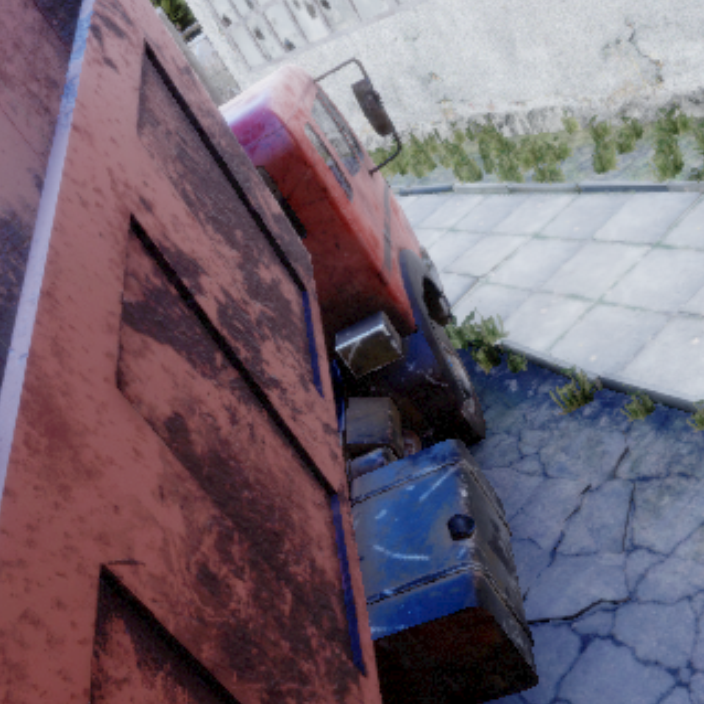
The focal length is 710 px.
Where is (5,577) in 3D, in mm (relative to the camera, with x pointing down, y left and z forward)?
(396, 604, 1232)

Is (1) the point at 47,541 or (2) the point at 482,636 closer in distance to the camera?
(1) the point at 47,541

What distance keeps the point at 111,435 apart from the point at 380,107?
5202 millimetres

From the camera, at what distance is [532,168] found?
11.5 m

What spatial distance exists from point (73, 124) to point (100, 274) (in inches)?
21.0

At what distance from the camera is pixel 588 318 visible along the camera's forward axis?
756 cm

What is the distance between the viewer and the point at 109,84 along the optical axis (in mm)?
2450

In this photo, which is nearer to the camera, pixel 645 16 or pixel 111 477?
pixel 111 477

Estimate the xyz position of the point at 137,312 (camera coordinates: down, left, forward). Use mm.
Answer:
(-109, 610, 2044)

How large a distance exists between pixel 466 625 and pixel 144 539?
8.41 feet

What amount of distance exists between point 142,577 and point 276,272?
1.87 metres

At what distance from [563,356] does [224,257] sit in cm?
528

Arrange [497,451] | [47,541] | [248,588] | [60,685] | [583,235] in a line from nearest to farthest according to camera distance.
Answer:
[60,685], [47,541], [248,588], [497,451], [583,235]

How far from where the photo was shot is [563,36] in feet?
35.3

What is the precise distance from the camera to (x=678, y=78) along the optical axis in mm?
9693

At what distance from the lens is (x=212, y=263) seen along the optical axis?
8.39 ft

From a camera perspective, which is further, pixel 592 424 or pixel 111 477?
pixel 592 424

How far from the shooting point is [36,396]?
1494mm

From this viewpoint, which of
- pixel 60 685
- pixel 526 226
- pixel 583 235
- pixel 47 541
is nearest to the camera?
pixel 60 685

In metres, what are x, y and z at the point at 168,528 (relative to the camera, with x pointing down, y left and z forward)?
(0.43, 0.44, 1.68)

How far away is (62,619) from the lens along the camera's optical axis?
1297 mm

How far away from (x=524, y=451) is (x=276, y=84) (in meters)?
3.79

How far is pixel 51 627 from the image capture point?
4.16ft
